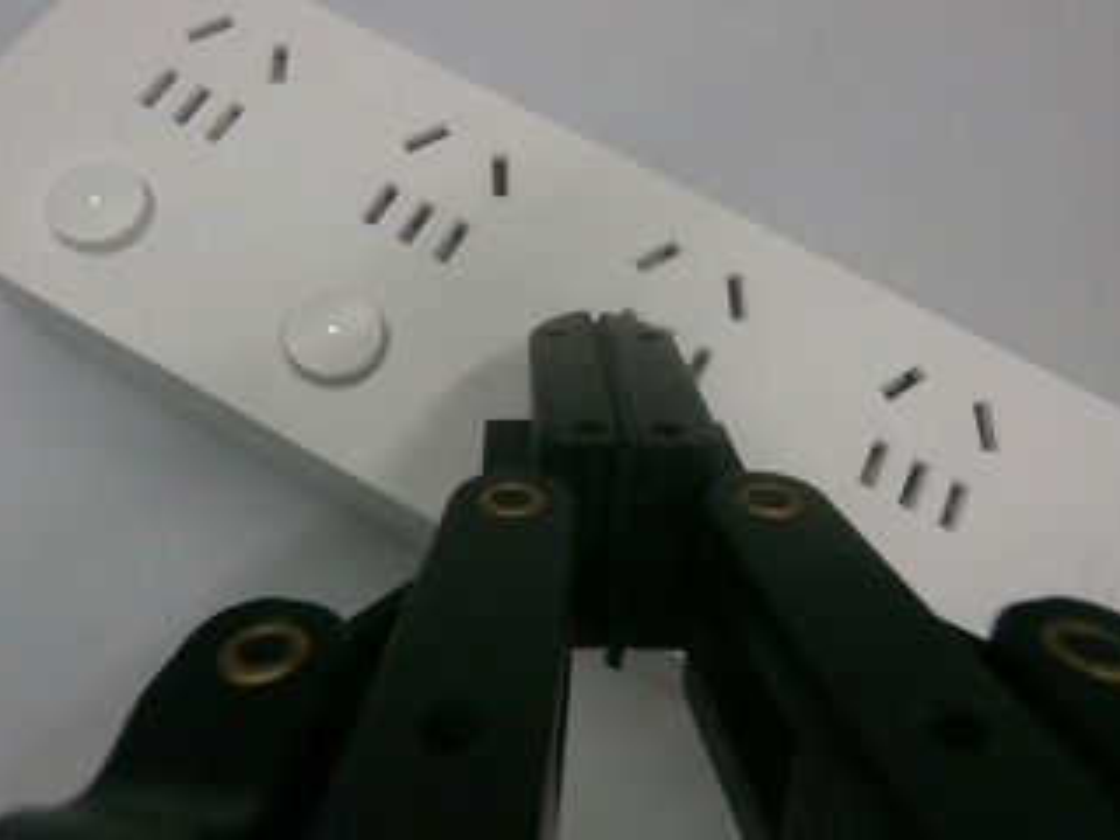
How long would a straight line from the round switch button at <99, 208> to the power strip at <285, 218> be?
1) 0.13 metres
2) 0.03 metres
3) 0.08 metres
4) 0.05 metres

2) 0.03 metres

